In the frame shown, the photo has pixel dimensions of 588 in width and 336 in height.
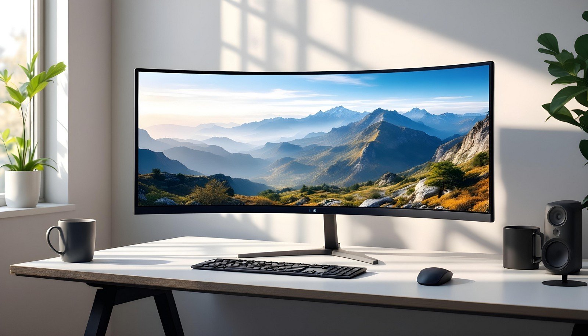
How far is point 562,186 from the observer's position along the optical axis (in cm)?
184

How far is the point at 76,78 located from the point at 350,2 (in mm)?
1306

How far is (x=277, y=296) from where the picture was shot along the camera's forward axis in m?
1.27

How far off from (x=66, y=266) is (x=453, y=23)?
1643 mm

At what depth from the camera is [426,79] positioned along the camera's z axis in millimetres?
1636

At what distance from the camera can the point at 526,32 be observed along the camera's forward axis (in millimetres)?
1881

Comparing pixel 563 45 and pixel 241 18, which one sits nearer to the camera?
pixel 563 45

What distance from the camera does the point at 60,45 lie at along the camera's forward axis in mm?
2318

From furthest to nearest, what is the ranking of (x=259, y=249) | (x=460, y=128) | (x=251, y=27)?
(x=251, y=27) → (x=259, y=249) → (x=460, y=128)

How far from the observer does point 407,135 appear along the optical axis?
1.64m

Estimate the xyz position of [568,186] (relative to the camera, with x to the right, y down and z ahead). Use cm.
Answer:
(100, 7, 183)

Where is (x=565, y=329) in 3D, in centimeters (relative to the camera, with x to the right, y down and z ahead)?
(98, 59, 182)

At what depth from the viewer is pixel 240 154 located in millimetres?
1768

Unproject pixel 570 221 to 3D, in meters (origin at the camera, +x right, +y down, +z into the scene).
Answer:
(0.77, 0.15, 1.39)

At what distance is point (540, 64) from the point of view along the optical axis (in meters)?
1.86

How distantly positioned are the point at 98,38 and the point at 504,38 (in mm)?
1852

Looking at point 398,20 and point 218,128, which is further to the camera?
point 398,20

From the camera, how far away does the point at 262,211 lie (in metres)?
1.78

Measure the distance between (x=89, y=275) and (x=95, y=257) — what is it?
245mm

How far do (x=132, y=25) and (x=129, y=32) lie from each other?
0.04 m

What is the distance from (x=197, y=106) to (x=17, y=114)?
1018 millimetres

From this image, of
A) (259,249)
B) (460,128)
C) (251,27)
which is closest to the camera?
(460,128)

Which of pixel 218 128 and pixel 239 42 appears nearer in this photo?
pixel 218 128
